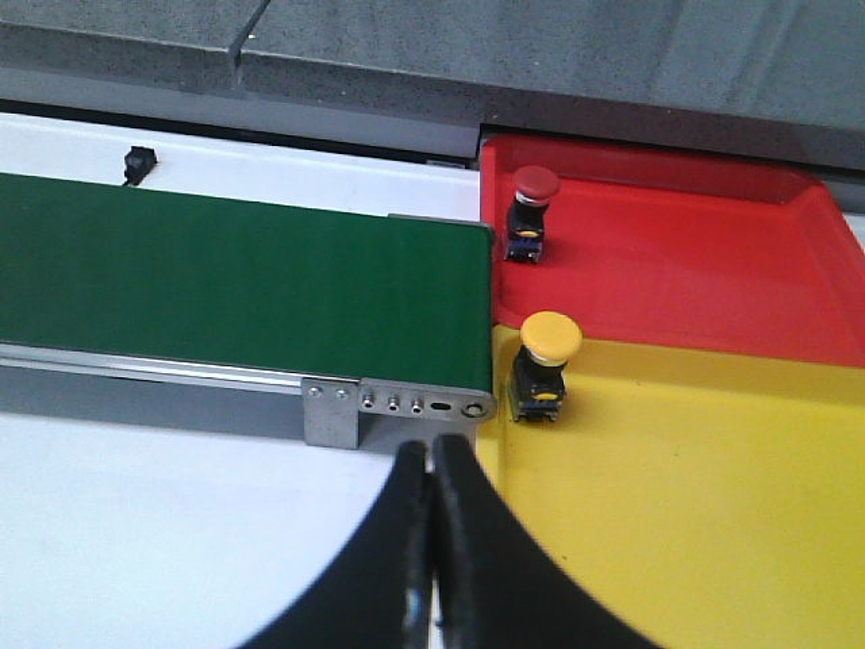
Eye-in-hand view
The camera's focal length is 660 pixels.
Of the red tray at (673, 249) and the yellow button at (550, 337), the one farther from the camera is the red tray.
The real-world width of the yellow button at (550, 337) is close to 4cm.
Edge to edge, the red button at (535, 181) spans 3cm.
